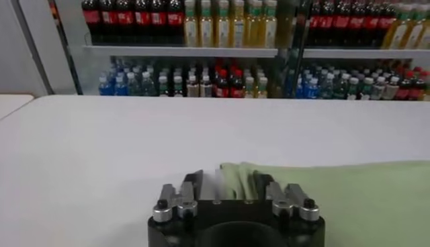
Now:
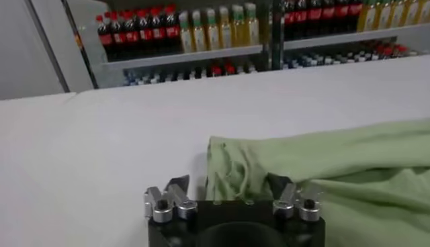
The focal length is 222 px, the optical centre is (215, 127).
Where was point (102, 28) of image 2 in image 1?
[88, 2]
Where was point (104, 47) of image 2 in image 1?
[88, 26]
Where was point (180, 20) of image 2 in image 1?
[186, 6]
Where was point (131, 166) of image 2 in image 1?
out of view
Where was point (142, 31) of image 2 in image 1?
[137, 13]
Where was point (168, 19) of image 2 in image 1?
[172, 3]
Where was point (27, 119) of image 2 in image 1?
out of view
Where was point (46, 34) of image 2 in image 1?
out of view
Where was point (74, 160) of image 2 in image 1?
out of view
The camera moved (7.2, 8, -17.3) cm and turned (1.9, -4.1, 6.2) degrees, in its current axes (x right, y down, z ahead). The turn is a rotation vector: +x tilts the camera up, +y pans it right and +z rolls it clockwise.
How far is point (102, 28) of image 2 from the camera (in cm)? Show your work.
Match in image 1: (88, 2)
Lens distortion: small
Corrected for the turn = (88, 2) rotated by (-1.9, 4.1, -6.2) degrees = (99, 29)
Shift in x = 99 - 102 = -3 px, too small to triangulate
Depth ≈ 114.9 cm
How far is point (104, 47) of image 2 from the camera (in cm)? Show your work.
Match in image 1: (88, 26)
Lens distortion: small
Corrected for the turn = (88, 26) rotated by (-1.9, 4.1, -6.2) degrees = (101, 51)
Shift in y = 51 - 47 = 4 px, too small to triangulate
Depth ≈ 119.5 cm
